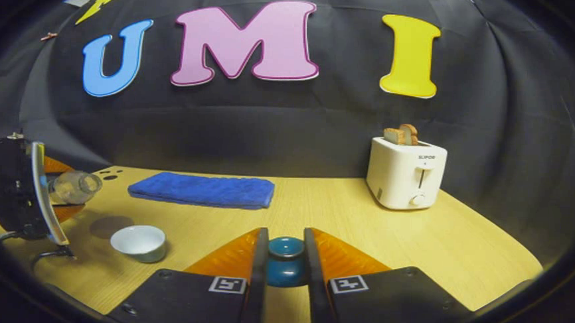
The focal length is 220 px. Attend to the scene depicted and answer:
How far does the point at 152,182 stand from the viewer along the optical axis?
0.517 metres

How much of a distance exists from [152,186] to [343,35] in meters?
0.699

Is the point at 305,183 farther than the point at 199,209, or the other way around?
the point at 305,183

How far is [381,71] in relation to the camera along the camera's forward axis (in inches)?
19.15

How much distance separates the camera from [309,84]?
1.682 ft

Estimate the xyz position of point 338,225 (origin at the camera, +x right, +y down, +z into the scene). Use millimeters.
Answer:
(96, 137, 372)

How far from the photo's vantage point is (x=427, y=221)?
0.348 meters

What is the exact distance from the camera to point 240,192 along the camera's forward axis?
49.3 cm

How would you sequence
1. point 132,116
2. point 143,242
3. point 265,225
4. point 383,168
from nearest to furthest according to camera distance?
point 143,242 < point 265,225 < point 383,168 < point 132,116

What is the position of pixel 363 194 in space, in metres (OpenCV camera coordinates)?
(0.191, 0.096, 0.505)

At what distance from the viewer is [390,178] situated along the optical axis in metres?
0.386

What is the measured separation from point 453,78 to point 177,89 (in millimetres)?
842

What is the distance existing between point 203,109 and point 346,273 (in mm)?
575

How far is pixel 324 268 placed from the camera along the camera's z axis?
0.090 meters

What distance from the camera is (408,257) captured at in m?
0.256

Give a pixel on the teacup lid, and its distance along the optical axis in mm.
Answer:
[285, 262], 115 mm

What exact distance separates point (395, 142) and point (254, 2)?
57.5 centimetres

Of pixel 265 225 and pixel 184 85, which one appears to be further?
pixel 184 85
